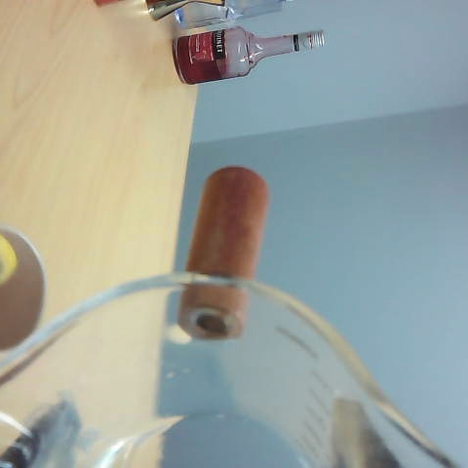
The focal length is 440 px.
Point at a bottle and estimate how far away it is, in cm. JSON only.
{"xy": [214, 56], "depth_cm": 81.0}
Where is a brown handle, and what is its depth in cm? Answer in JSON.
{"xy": [226, 243], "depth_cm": 10.0}
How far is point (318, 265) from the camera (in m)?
1.750
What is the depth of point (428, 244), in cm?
165.7
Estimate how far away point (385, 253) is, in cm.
169.1
